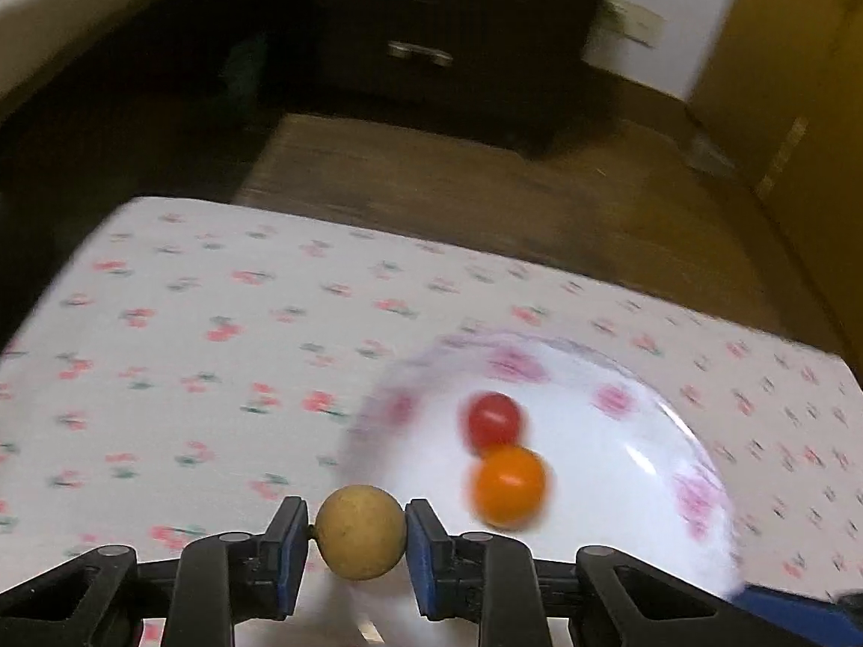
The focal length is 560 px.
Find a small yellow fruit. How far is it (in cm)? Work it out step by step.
Position in the image: (359, 531)
Edge pixels: (358, 485), (358, 580)
Span in pixels = 580 - 485 = 95 px
Actual span ≈ 2.5 cm
Distance = focal length * actual span / span in pixels = 560 * 2.5 / 95 = 14.7 cm
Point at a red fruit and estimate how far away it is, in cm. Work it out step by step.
Position in the image: (492, 416)
Edge pixels: (465, 429), (521, 412)
Span in pixels = sqrt((521 - 465)^2 + (429 - 412)^2) = 59 px
Actual span ≈ 2.6 cm
Distance = focal length * actual span / span in pixels = 560 * 2.6 / 59 = 24.7 cm
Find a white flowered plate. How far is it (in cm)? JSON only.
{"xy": [633, 484], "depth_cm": 24.3}
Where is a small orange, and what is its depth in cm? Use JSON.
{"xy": [508, 487], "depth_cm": 20.6}
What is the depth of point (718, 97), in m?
0.99
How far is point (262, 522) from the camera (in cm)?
21.6
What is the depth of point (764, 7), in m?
0.76
